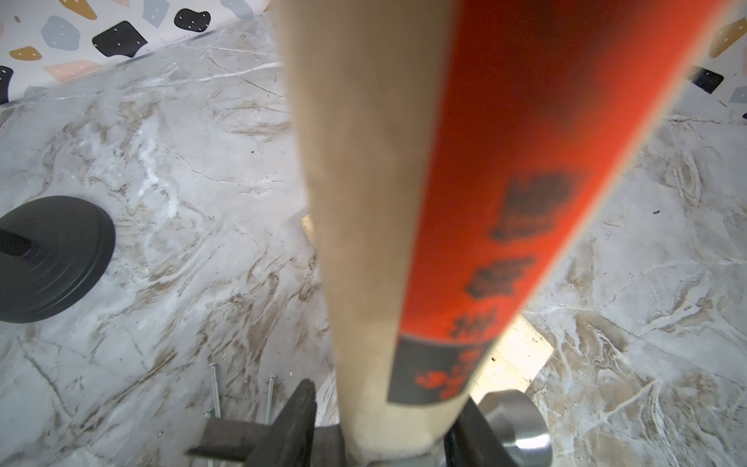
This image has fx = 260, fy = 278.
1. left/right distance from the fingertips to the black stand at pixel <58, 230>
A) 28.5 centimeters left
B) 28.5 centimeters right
A)
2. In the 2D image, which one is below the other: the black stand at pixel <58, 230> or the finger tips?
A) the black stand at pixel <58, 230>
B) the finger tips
B)
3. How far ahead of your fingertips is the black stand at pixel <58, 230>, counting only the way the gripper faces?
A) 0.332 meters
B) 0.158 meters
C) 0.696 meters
B)
